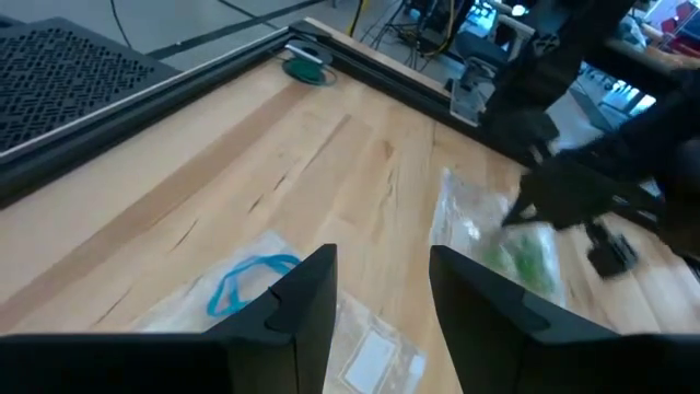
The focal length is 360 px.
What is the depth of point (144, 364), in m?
0.035
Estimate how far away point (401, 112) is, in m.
0.557
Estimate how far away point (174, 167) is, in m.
0.301
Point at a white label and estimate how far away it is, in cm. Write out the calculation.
Location: (368, 368)
Endpoints: (356, 356), (384, 371)
Apparent span = sqrt((384 - 356)**2 + (371 - 356)**2) = 32 px
Real span ~ 2.2 cm
Depth = focal length * real span / apparent span = 360 * 2.2 / 32 = 24.8 cm
